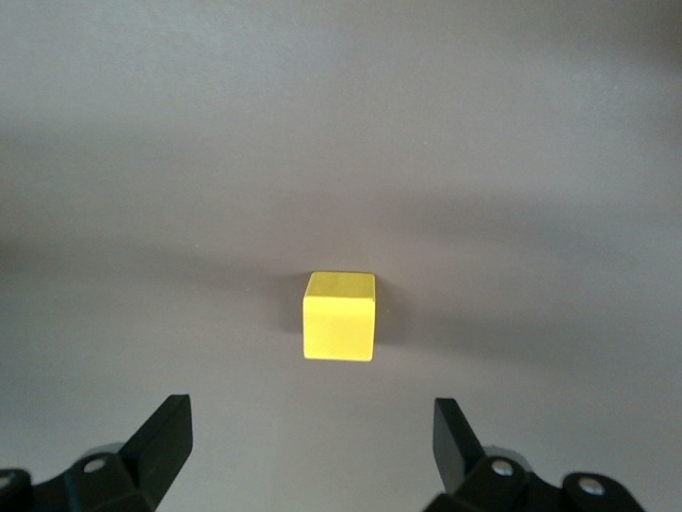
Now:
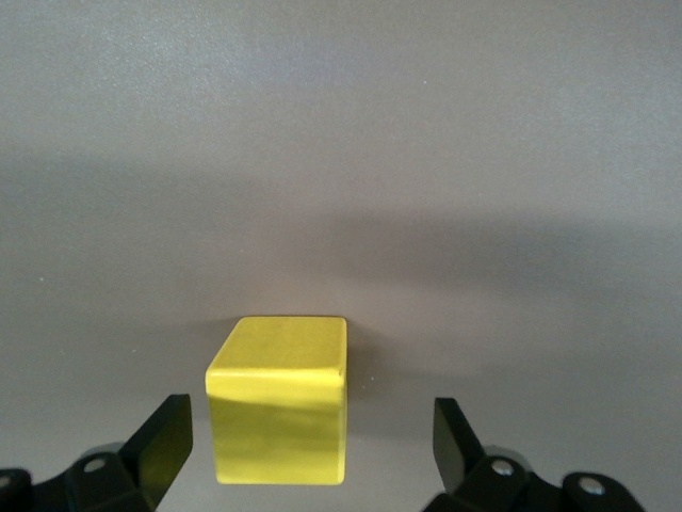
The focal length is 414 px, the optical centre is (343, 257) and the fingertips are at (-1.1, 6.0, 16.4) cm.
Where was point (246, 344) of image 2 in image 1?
[321, 285]
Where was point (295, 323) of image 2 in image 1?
[346, 276]
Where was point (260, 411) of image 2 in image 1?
[330, 318]
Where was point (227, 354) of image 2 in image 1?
[312, 289]
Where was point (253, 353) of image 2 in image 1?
[326, 289]
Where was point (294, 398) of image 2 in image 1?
[348, 312]
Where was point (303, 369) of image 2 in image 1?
[353, 298]
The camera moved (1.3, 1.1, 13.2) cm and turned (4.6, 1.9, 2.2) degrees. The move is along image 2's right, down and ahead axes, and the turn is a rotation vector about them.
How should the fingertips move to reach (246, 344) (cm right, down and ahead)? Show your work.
In image 1: (321, 285)
Lens distortion: small
Corrected for the turn = (321, 285) rotated by (-4.6, -1.9, -2.2) degrees = (309, 320)
Parallax in x = 309 - 246 = 63 px
Pixels from centre = 309 - 343 = -34 px
Depth = (focal length * move right - pixels from centre * move ahead) / parallax = (414 * 1.3 - (-34) * 13.2) / 63 = (538.2 - (-448.8)) / 63 = 987 / 63 = 15.7 cm
Right of the camera = (x - centre x) * depth / focal length = (246 - 343) * 15.7 / 414 = -3.7 cm
Down from the camera = (y - centre y) * depth / focal length = (344 - 257) * 15.7 / 414 = 3.3 cm
Offset = (right, down, depth) - fingertips = (-3.7, 3.3, 15.7) - (-1.1, 6.0, 16.4) = (-2.6, -2.7, -0.7) cm
If I closed now, would that point be between the fingertips? no
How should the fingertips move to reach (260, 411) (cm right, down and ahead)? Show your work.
In image 1: (330, 318)
Lens distortion: small
Corrected for the turn = (330, 318) rotated by (-4.6, -1.9, -2.2) degrees = (319, 353)
Parallax in x = 319 - 260 = 59 px
Pixels from centre = 319 - 343 = -24 px
Depth = (focal length * move right - pixels from centre * move ahead) / parallax = (414 * 1.3 - (-24) * 13.2) / 59 = (538.2 - (-316.8)) / 59 = 855 / 59 = 14.5 cm
Right of the camera = (x - centre x) * depth / focal length = (260 - 343) * 14.5 / 414 = -2.9 cm
Down from the camera = (y - centre y) * depth / focal length = (411 - 257) * 14.5 / 414 = 5.4 cm
Offset = (right, down, depth) - fingertips = (-2.9, 5.4, 14.5) - (-1.1, 6.0, 16.4) = (-1.8, -0.6, -1.9) cm
If I closed now, would that point be between the fingertips? yes
